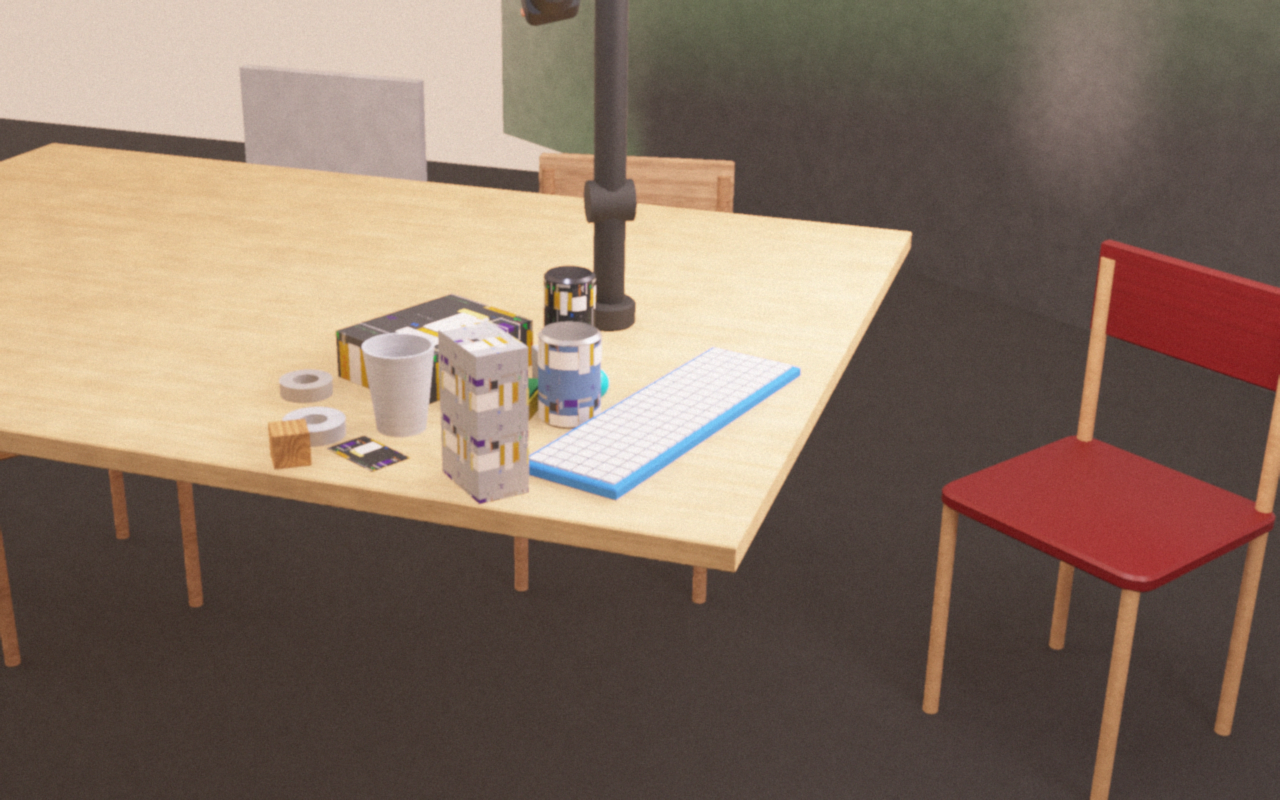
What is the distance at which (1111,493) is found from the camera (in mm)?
2875

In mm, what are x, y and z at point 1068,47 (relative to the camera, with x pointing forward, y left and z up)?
(4832, -1281, 1054)

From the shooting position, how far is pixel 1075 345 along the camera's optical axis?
4.89m

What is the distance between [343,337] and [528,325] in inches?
9.14

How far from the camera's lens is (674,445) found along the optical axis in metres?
1.82

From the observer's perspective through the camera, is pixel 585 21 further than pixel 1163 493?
Yes

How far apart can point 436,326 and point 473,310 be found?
74 mm

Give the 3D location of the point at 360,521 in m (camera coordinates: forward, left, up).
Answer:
(3.726, 0.644, -0.280)

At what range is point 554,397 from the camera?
1.88 m

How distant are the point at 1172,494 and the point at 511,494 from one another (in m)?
1.58

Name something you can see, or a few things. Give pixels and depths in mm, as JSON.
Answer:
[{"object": "cup", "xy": [399, 381], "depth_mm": 1826}, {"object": "box", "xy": [484, 411], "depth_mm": 1669}]

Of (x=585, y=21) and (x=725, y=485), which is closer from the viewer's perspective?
(x=725, y=485)

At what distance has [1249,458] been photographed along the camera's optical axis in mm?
4146

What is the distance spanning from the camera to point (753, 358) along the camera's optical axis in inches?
81.52

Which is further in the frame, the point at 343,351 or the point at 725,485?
the point at 343,351

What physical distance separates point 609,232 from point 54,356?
2.415 ft

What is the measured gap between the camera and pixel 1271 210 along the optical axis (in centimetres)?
443.9

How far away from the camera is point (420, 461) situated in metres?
1.80
